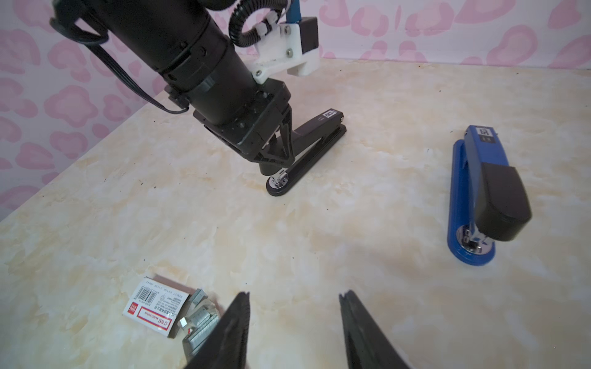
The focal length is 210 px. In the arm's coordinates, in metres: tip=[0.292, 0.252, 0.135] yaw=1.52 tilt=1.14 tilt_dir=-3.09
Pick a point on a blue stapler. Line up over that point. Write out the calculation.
Blue stapler: pixel (479, 191)
Spot straight below the gripper: (321, 330)
Offset right in the image ≈ 0.153 m
Offset up in the image ≈ 0.087 m
Image right, in the arm's axes = (cos(yaw), sin(yaw)) = (cos(1.52), sin(1.52)) = (0.051, 0.999)
Image up, in the arm's axes = (-sin(yaw), cos(yaw)) = (-0.999, 0.051)
Move = offset right × image right + offset up × image up = 0.153 × (0.051, 0.999) + 0.087 × (-0.999, 0.051) = (-0.079, 0.157) m
Target = tip + move = (0.292, 0.252) + (-0.079, 0.157) = (0.213, 0.409) m
Length of the move = √((-0.079)² + 0.157²) = 0.176 m
Lined up to begin with (within 0.02 m)? 0.176 ≥ 0.02, so no
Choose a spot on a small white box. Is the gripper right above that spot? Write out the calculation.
Small white box: pixel (156, 307)
Spot straight below the gripper: (321, 330)
Offset right in the image ≈ -0.176 m
Offset up in the image ≈ 0.024 m
Image right, in the arm's axes = (cos(yaw), sin(yaw)) = (cos(1.52), sin(1.52)) = (0.051, 0.999)
Image up, in the arm's axes = (-sin(yaw), cos(yaw)) = (-0.999, 0.051)
Move = offset right × image right + offset up × image up = -0.176 × (0.051, 0.999) + 0.024 × (-0.999, 0.051) = (-0.033, -0.175) m
Target = tip + move = (0.292, 0.252) + (-0.033, -0.175) = (0.259, 0.077) m
Length of the move = √((-0.033)² + (-0.175)²) = 0.178 m
Lined up (within 0.02 m)? 0.178 ≥ 0.02, so no
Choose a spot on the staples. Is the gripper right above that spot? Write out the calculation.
Staples: pixel (199, 316)
Spot straight below the gripper: (321, 330)
Offset right in the image ≈ -0.129 m
Offset up in the image ≈ 0.015 m
Image right, in the arm's axes = (cos(yaw), sin(yaw)) = (cos(1.52), sin(1.52)) = (0.051, 0.999)
Image up, in the arm's axes = (-sin(yaw), cos(yaw)) = (-0.999, 0.051)
Move = offset right × image right + offset up × image up = -0.129 × (0.051, 0.999) + 0.015 × (-0.999, 0.051) = (-0.022, -0.128) m
Target = tip + move = (0.292, 0.252) + (-0.022, -0.128) = (0.270, 0.124) m
Length of the move = √((-0.022)² + (-0.128)²) = 0.130 m
Lined up (within 0.02 m)? 0.130 ≥ 0.02, so no
